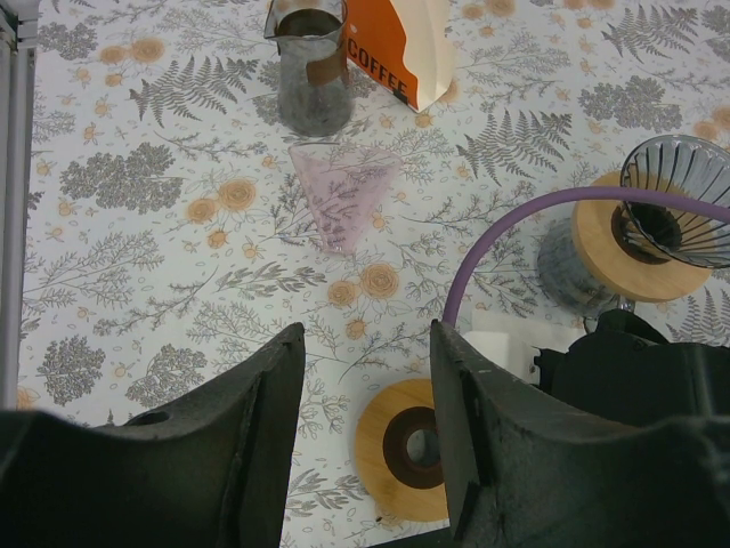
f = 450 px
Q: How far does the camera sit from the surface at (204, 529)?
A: 6.7 cm
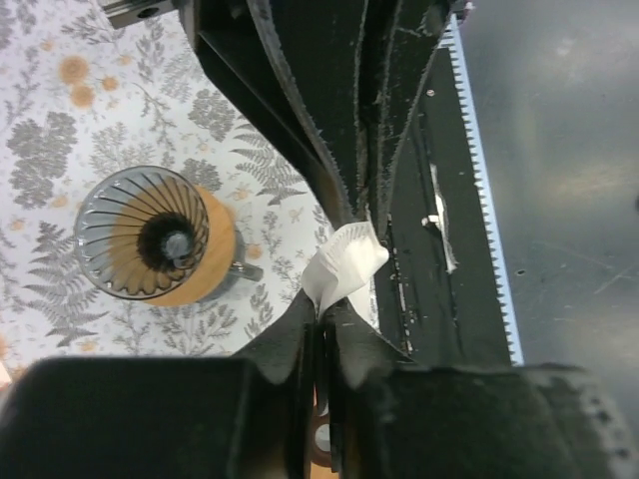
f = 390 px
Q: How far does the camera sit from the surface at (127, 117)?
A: 50.0 cm
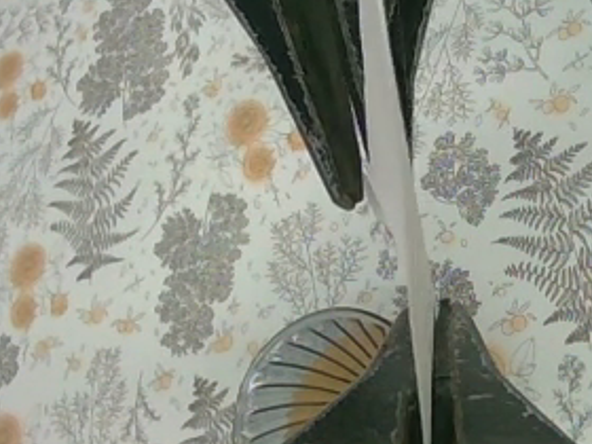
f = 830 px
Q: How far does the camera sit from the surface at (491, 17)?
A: 60.2 cm
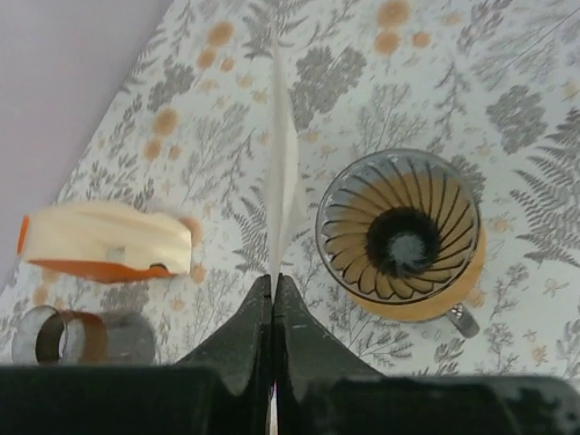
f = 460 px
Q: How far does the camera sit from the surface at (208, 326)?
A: 51.6 cm
